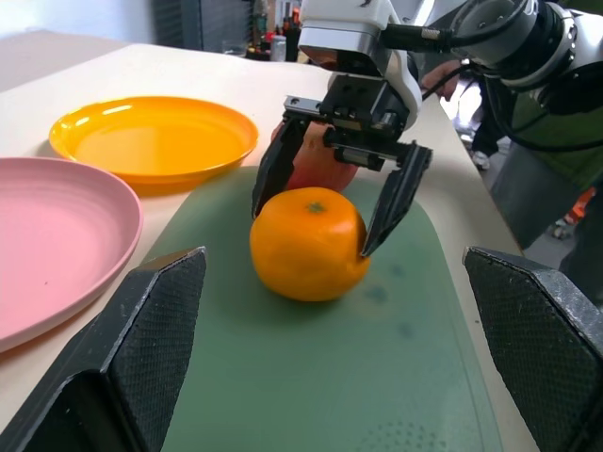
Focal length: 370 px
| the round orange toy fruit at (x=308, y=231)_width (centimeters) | 6.5 |
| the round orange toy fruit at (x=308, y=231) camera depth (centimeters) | 20.1 |
